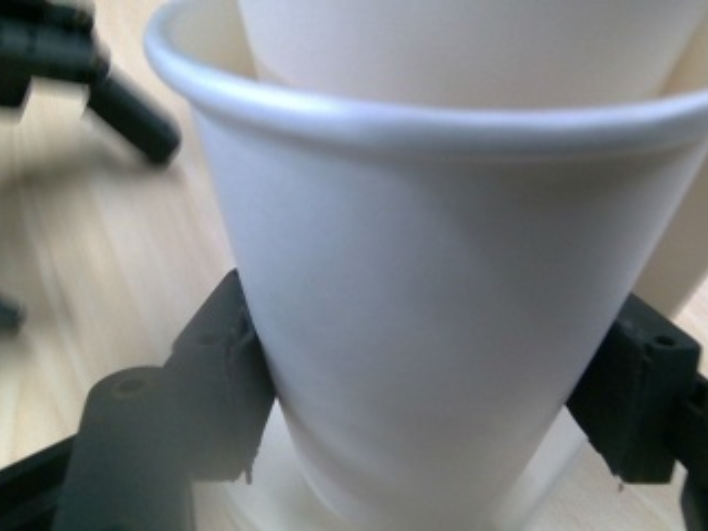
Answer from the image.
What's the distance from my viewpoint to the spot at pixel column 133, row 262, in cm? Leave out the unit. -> 19.0
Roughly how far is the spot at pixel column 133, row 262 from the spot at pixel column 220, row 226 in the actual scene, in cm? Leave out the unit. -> 3.6
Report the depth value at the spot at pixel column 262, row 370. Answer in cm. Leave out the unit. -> 8.0
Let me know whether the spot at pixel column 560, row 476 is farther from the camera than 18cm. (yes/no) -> No
